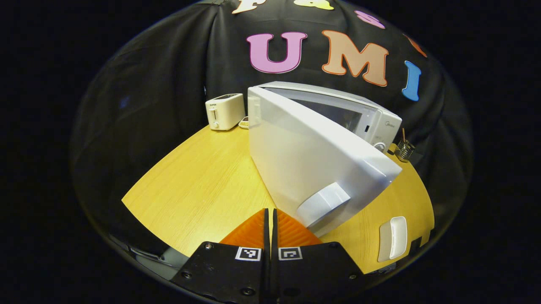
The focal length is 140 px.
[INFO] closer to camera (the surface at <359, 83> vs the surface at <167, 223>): the surface at <167, 223>
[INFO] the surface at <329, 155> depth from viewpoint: 114 mm
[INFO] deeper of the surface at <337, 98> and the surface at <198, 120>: the surface at <198, 120>
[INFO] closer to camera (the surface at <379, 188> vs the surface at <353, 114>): the surface at <379, 188>
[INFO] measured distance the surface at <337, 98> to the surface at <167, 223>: 527 mm
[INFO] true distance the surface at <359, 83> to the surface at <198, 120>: 994 mm
